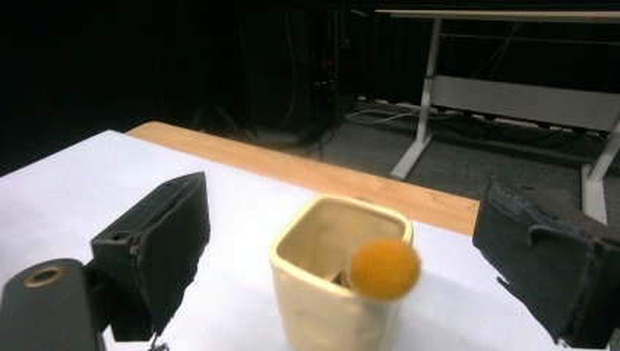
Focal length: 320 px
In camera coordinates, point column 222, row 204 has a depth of 0.44 meters.
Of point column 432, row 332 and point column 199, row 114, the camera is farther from point column 199, row 114.
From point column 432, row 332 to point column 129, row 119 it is 1.48 meters.
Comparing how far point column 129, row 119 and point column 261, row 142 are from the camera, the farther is point column 261, row 142.
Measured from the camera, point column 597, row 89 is 1.54 meters away.
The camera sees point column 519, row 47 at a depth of 1.57 meters.
